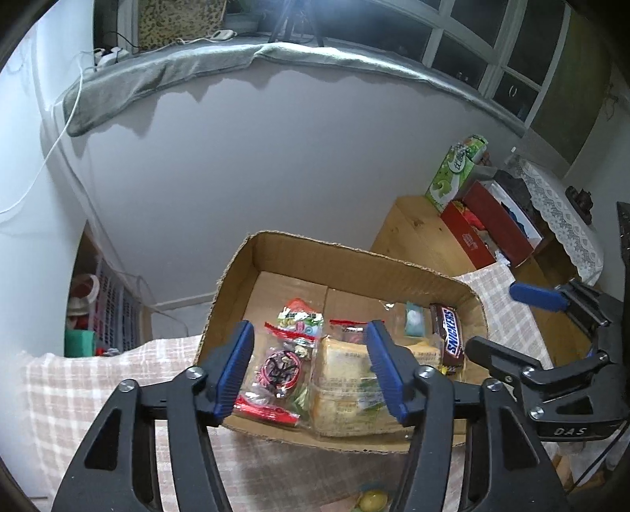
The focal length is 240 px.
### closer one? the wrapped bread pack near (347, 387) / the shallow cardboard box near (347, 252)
wrapped bread pack

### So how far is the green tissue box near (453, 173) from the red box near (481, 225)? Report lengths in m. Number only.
0.200

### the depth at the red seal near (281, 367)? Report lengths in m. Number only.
0.180

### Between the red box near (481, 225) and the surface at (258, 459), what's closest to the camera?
surface at (258, 459)

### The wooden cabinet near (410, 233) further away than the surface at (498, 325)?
yes

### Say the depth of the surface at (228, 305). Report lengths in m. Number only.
0.202

